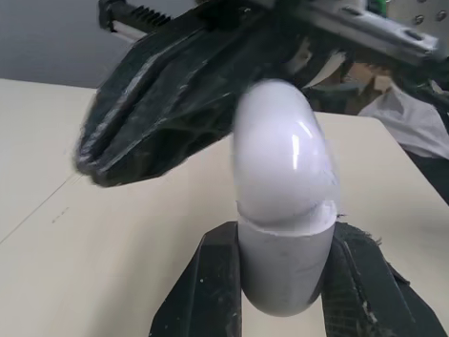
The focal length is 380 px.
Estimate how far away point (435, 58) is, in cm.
9.9
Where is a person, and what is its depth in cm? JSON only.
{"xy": [419, 125], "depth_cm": 93.9}
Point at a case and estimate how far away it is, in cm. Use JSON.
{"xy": [283, 220], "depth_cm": 6.9}
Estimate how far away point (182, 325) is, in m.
0.063
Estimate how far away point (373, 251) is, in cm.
7.4
